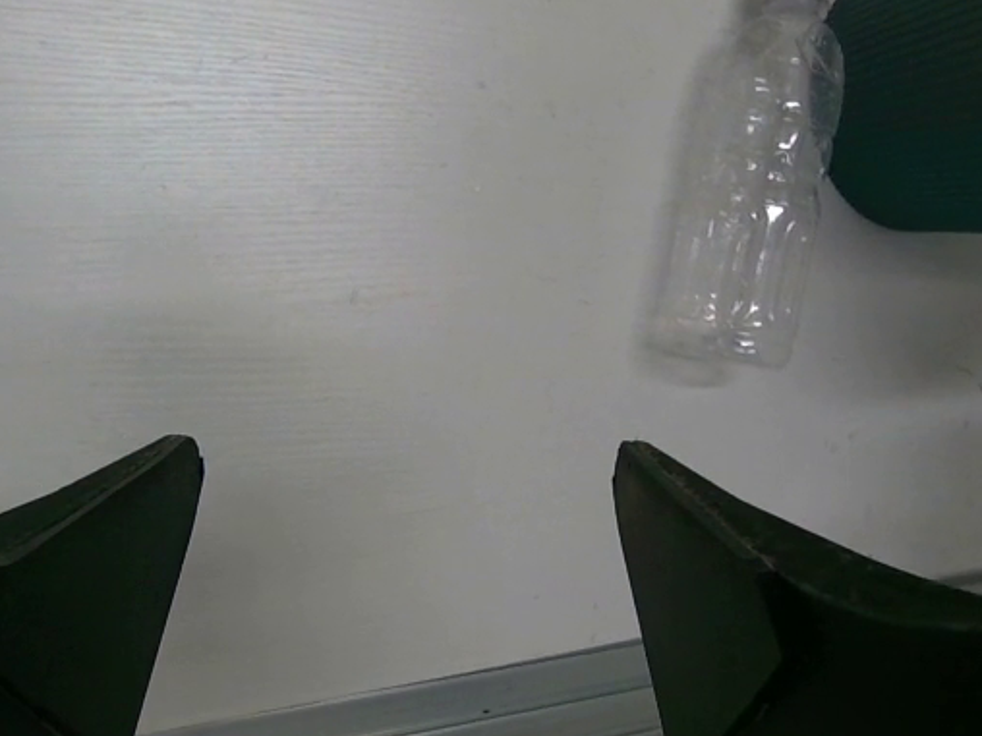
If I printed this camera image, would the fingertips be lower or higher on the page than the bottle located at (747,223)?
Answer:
Lower
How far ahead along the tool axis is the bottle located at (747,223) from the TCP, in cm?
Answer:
About 25.3 centimeters
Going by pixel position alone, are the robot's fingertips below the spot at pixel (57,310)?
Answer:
Yes
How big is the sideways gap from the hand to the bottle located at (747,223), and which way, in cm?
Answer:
Right by 18.2 centimeters
